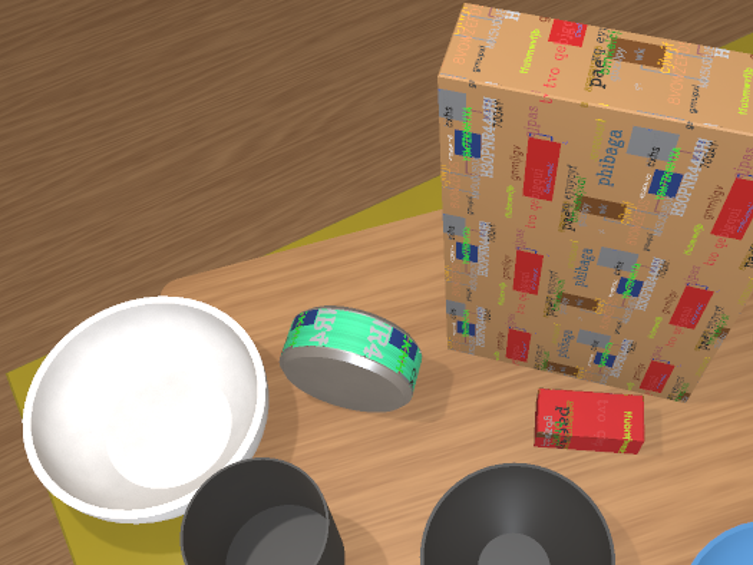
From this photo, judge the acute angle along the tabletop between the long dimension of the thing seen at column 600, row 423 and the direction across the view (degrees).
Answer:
7
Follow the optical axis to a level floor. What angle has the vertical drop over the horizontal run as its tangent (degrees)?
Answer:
59
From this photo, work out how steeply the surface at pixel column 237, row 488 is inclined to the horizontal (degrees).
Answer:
89
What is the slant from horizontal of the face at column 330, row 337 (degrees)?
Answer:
8
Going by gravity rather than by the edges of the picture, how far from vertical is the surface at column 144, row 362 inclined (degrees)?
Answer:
52
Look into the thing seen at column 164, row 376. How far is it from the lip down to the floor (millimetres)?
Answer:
46
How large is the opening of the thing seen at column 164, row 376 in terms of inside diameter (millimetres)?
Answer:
135
